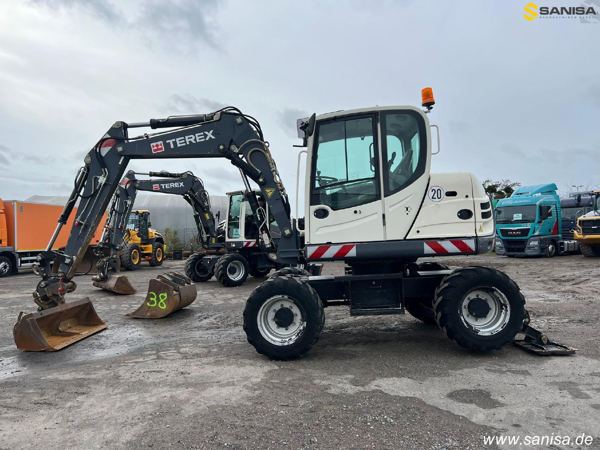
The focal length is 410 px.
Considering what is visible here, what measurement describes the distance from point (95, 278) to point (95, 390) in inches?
336

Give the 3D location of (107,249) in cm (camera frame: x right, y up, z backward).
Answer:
(-582, -73, -1248)

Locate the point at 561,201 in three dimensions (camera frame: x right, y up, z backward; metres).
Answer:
(14.34, 1.27, -22.70)

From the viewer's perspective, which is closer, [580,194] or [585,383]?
[585,383]

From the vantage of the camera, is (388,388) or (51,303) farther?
(51,303)

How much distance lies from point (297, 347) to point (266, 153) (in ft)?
9.81

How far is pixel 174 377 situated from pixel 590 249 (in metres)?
18.8

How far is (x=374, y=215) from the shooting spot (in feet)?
16.6

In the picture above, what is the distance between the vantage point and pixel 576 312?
7.36 meters

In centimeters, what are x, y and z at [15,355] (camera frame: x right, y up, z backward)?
(-384, -176, -559)

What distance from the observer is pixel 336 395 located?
153 inches

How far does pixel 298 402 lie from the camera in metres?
3.73

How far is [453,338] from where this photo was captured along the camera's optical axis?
4.95 m

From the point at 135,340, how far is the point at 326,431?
13.5ft

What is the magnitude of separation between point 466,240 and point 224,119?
12.8 feet

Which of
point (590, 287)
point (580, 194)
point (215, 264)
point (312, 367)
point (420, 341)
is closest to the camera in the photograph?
point (312, 367)

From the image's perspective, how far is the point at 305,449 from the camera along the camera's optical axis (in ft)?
9.78

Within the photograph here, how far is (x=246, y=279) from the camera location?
44.0 feet

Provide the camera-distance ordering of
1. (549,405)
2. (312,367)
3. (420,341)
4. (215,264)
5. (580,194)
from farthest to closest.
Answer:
(580,194), (215,264), (420,341), (312,367), (549,405)

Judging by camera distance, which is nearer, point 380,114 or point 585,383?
point 585,383

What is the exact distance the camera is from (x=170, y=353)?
549cm

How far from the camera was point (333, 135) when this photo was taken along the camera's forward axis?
521cm

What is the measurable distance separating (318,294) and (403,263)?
1.25 metres
